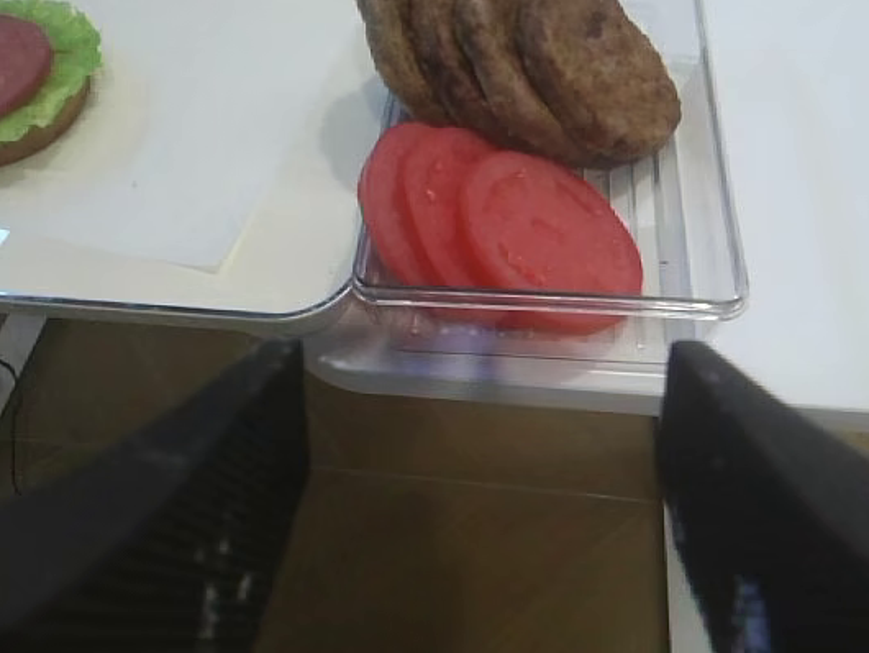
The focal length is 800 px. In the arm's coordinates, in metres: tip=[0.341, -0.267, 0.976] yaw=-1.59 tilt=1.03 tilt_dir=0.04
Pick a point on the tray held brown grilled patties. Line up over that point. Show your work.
Tray held brown grilled patties: pixel (510, 54)
Going straight down, the gripper lands at: (527, 625)
Gap right in the image ≈ 0.001 m
Gap up in the image ≈ 0.199 m
Image right, in the arm's axes = (cos(yaw), sin(yaw)) = (cos(-1.59), sin(-1.59)) = (-0.019, -1.000)
Image up, in the arm's axes = (-sin(yaw), cos(yaw)) = (1.000, -0.019)
Move = gap right × image right + gap up × image up = 0.001 × (-0.019, -1.000) + 0.199 × (1.000, -0.019) = (0.199, -0.005) m
New position = tip + move = (0.341, -0.267) + (0.199, -0.005) = (0.540, -0.272) m
Length of the move = √(0.199² + (-0.005)²) = 0.199 m
Lined up before the move (within 0.02 m)? 0.199 ≥ 0.02, so no
